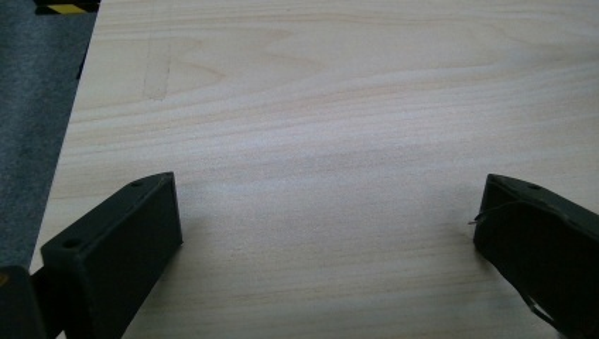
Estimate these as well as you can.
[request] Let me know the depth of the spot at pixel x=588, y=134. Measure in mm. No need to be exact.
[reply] 115 mm, roughly.
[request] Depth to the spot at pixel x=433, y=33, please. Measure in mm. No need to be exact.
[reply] Depth: 139 mm.
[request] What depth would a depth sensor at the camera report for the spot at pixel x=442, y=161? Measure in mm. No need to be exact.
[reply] Close to 111 mm.
